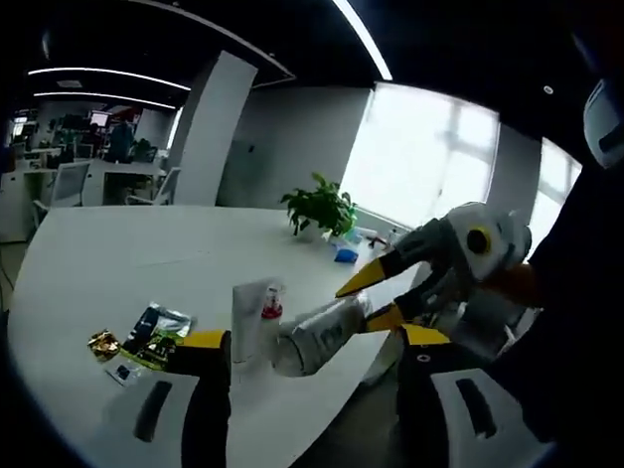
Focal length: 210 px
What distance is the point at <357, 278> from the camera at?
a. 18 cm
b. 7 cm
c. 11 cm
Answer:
a. 18 cm
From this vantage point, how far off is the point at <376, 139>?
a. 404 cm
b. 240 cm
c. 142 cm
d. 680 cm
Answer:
b. 240 cm
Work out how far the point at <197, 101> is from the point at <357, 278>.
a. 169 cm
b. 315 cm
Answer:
b. 315 cm
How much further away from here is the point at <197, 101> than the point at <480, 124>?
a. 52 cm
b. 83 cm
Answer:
a. 52 cm
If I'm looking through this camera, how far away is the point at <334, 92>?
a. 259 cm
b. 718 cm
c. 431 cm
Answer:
a. 259 cm
